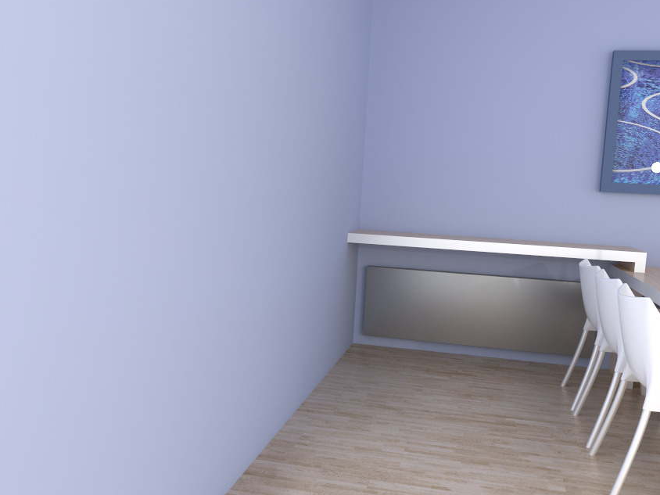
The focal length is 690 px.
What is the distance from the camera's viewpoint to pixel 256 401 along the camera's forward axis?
2.82 m

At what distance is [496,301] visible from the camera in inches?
188

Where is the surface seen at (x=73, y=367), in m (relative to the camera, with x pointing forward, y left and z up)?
(1.49, 0.56, -0.26)

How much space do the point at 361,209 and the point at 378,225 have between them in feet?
0.55

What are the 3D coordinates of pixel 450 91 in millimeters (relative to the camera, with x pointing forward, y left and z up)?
(4822, -825, 1070)

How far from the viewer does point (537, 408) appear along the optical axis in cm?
378

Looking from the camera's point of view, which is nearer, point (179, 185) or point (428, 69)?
point (179, 185)

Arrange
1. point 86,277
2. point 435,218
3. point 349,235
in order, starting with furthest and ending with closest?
1. point 435,218
2. point 349,235
3. point 86,277

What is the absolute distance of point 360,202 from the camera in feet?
16.3

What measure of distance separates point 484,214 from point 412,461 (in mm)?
2331

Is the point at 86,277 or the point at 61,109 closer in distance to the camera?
the point at 61,109

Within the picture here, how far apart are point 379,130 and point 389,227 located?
0.69 meters

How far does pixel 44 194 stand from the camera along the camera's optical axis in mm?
1348

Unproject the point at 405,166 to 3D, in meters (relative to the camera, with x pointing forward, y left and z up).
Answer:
(4.93, -0.53, 0.57)

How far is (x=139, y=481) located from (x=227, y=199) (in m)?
0.96

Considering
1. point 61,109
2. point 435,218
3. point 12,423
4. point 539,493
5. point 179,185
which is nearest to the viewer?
point 12,423

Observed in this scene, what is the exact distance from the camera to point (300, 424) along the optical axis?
3316 millimetres

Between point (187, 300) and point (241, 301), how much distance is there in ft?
1.65

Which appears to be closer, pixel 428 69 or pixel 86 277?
pixel 86 277

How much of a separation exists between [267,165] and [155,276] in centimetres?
102

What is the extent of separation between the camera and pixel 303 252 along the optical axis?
344cm

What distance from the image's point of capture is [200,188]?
211 centimetres

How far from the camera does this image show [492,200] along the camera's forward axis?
4.82 m
